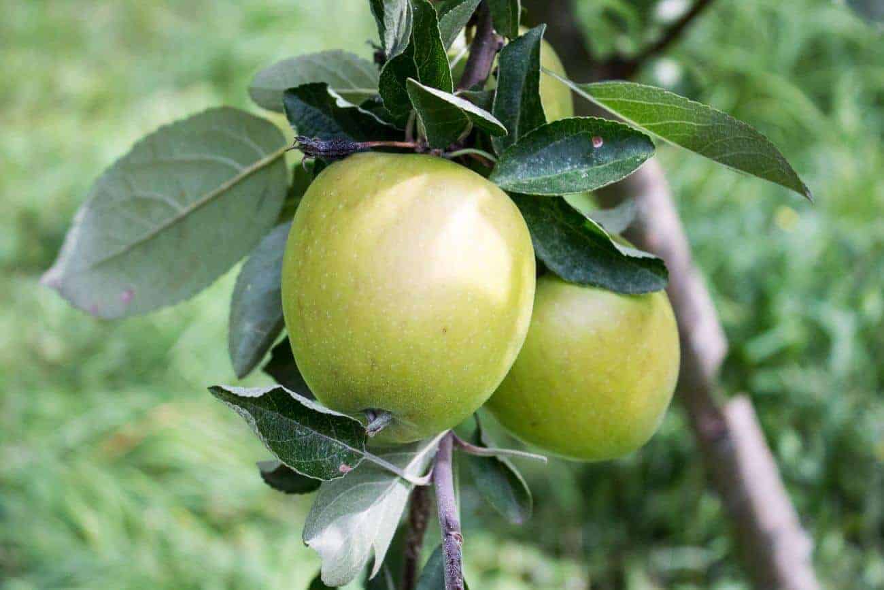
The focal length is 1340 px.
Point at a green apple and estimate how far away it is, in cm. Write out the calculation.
Location: (406, 288)
Edge pixels: (396, 156), (415, 439)
Size in pixels = √((415 - 396)² + (439 - 156)²) = 284 px
Real size ≈ 7.4 cm
Distance from the camera = focal length × real size / size in pixels = 1340 × 7.4 / 284 = 34.9 cm
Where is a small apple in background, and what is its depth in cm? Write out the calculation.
Location: (591, 372)
Edge pixels: (526, 441), (664, 292)
Size in pixels = √((664 - 526)² + (441 - 292)²) = 203 px
Real size ≈ 6.2 cm
Distance from the camera = focal length × real size / size in pixels = 1340 × 6.2 / 203 = 40.9 cm
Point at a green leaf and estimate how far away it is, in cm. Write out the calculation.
Location: (693, 128)
Edge pixels: (545, 70), (810, 192)
Size in pixels = √((810 - 545)² + (192 - 70)²) = 292 px
Real size ≈ 8.2 cm
Distance from the camera = focal length × real size / size in pixels = 1340 × 8.2 / 292 = 37.6 cm
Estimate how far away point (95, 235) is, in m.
0.45
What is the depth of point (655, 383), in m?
0.42
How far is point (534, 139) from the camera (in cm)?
37.1
